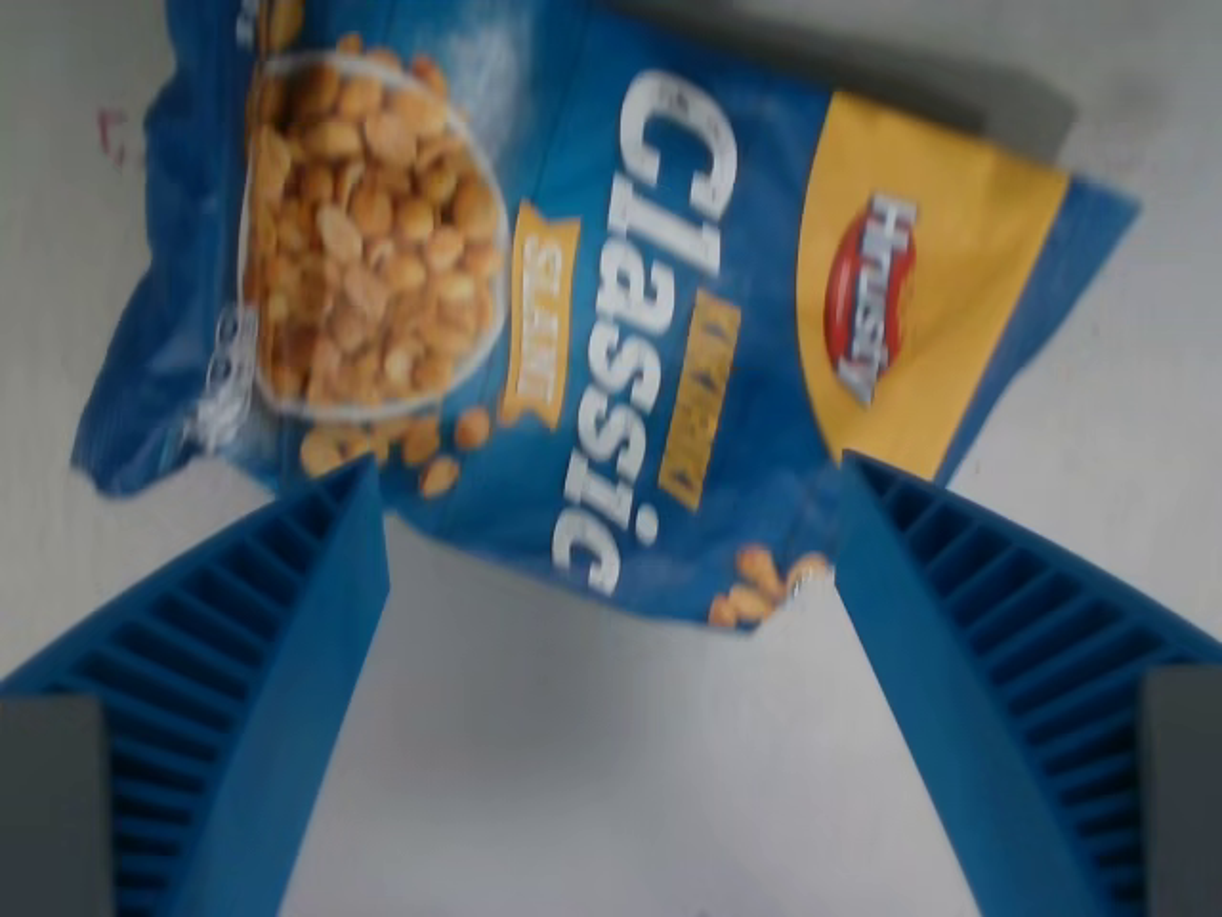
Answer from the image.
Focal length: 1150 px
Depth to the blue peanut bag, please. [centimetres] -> about 28.3 cm
